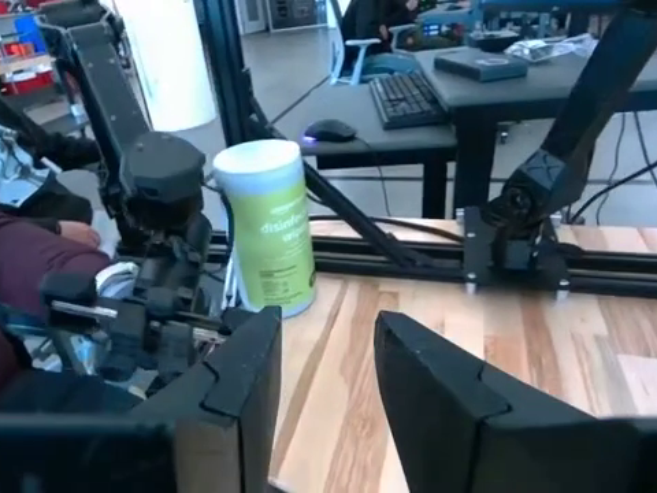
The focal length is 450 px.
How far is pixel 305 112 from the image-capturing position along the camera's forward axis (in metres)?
1.22

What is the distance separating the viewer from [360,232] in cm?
63.4

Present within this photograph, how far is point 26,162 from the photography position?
3.914 ft

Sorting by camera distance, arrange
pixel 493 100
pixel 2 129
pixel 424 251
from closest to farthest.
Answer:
pixel 424 251 < pixel 493 100 < pixel 2 129

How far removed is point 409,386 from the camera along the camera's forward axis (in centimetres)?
8.3

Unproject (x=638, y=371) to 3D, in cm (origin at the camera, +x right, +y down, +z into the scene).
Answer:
(31.6, 12.9, 48.3)

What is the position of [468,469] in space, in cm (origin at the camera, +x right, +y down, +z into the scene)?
(1.9, 3.1, 6.4)

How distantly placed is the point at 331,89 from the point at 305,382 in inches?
45.08

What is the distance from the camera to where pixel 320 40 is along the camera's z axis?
529.1cm

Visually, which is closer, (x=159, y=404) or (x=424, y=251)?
(x=159, y=404)

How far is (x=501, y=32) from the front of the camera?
4.002ft

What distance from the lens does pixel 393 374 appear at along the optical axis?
0.09 meters

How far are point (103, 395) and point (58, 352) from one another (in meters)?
0.32

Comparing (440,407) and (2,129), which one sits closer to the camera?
(440,407)

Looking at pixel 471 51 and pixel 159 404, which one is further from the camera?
pixel 471 51

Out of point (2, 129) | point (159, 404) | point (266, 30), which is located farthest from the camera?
point (266, 30)

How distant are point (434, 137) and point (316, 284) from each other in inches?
19.79

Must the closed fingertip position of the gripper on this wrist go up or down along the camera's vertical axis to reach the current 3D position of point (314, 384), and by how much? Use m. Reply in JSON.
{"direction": "down", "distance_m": 0.134}

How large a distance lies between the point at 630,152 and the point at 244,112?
314.1 centimetres

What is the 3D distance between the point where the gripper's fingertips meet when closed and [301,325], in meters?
0.48

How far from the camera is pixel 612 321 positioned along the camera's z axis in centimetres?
54.9

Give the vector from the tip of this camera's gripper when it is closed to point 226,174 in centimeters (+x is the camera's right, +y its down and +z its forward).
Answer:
(-11.6, -10.1, 38.7)

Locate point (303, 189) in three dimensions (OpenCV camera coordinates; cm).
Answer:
(-3.2, -6.9, 53.7)

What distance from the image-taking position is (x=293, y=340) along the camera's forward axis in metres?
0.56

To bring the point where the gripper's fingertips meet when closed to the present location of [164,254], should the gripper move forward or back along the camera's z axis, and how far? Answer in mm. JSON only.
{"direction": "forward", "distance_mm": 280}

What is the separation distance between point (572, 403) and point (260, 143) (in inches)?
17.44

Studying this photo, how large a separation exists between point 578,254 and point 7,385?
882mm
